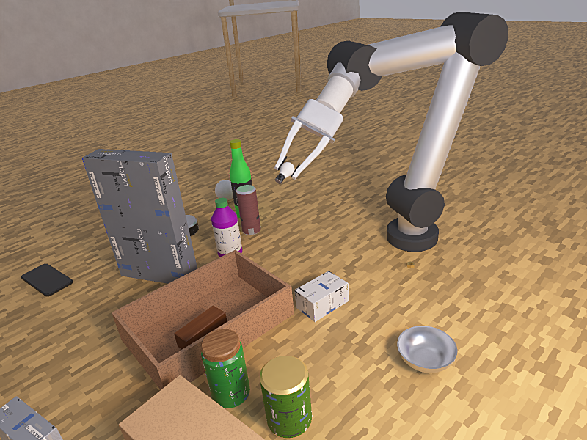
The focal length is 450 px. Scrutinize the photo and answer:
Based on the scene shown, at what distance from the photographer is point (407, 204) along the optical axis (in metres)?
1.05

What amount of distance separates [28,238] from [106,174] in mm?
547

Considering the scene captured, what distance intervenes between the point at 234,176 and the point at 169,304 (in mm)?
443

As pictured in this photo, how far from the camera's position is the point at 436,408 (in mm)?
724

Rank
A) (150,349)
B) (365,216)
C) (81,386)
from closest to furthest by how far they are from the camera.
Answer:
(81,386)
(150,349)
(365,216)

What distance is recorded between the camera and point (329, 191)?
1439 millimetres

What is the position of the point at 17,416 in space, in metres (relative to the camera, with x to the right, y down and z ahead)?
(-0.338, 0.241, 0.547)

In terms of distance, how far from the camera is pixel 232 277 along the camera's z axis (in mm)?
1059

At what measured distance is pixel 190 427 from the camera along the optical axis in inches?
25.40

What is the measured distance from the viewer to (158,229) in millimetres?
993

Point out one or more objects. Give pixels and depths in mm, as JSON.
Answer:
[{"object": "can", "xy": [249, 210], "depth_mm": 1197}, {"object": "ball", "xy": [224, 189], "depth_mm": 1397}, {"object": "bowl", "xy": [427, 349], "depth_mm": 829}, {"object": "bulb", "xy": [285, 171], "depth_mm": 932}]

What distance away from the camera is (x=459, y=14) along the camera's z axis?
95.7 centimetres

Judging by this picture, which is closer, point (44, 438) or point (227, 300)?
point (44, 438)

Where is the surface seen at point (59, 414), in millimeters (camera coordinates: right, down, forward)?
(-406, 337, 770)

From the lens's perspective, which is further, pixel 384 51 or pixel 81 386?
pixel 384 51

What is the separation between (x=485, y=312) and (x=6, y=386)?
3.085ft

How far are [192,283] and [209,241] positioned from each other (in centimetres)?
25.8

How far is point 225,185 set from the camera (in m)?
1.40
